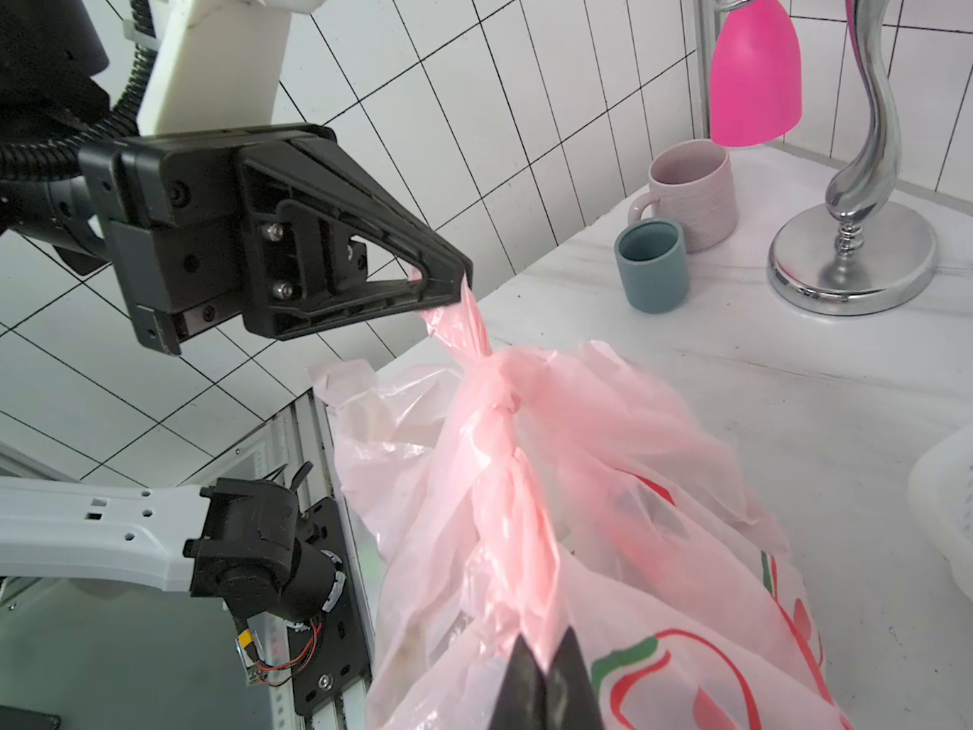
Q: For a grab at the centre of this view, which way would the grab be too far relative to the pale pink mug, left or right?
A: left
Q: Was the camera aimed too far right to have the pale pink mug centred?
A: no
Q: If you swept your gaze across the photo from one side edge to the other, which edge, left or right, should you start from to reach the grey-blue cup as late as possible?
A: left
